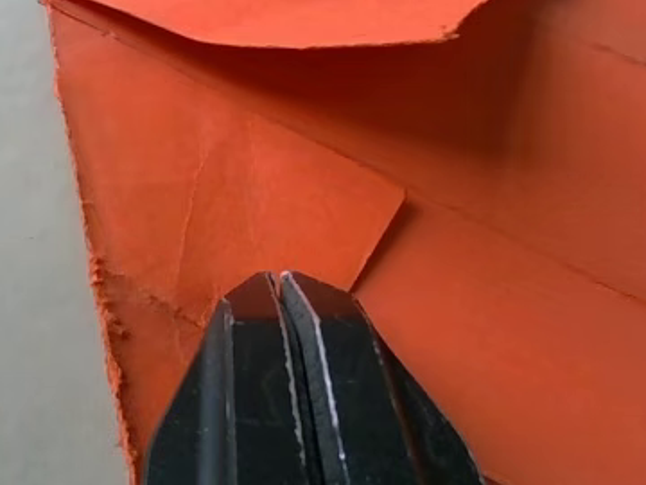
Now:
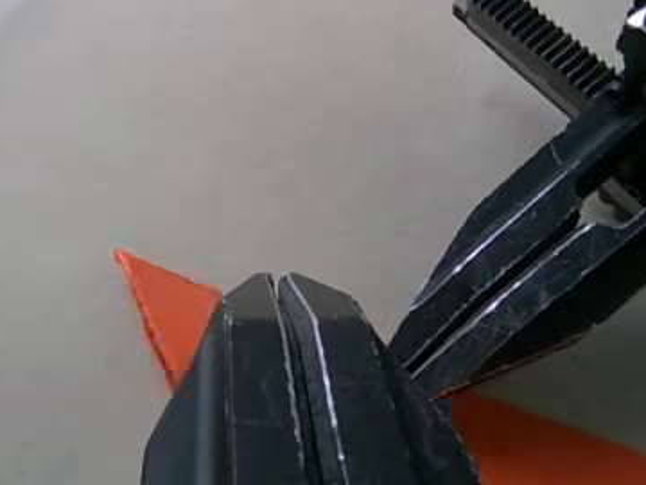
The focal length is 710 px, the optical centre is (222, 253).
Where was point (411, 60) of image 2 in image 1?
out of view
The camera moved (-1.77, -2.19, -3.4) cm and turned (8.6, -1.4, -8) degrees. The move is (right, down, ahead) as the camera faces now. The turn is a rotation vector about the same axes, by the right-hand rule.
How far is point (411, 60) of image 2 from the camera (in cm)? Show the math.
Match in image 1: out of view, so can't triangulate
Depth: about 19.0 cm
